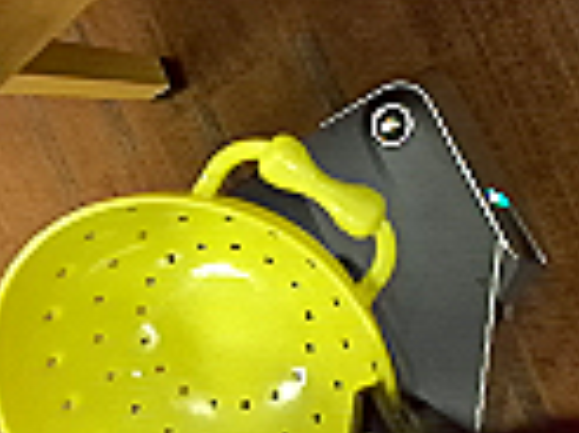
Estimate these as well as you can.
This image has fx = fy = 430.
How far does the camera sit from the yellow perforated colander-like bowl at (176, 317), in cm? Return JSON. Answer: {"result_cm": 15.3}
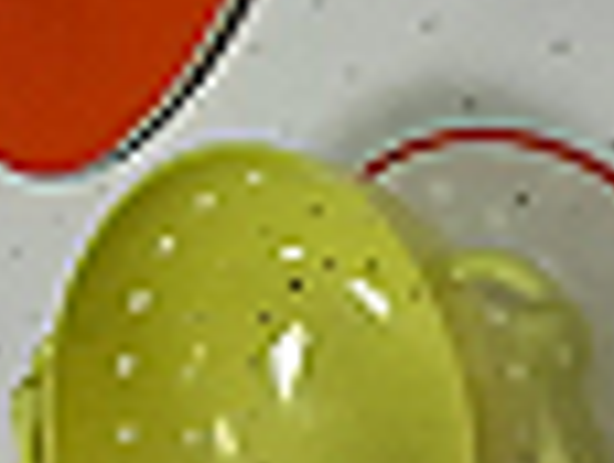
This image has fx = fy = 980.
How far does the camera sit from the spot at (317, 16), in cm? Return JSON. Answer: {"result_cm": 25.9}
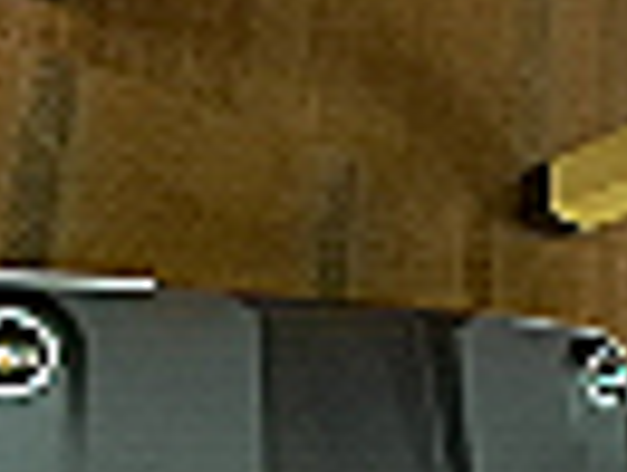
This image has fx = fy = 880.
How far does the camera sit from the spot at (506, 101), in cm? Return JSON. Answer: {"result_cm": 123.6}
